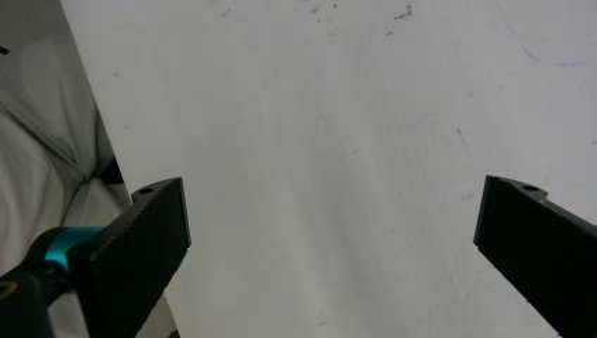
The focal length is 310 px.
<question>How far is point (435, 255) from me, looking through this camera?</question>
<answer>205 mm.</answer>
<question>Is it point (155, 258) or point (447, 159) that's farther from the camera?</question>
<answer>Point (447, 159).</answer>
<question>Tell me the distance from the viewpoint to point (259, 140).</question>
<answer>223 mm.</answer>
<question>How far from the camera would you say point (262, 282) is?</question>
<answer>216 mm.</answer>
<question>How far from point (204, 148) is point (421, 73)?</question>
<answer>165 mm.</answer>
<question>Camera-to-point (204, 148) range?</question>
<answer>227 mm.</answer>
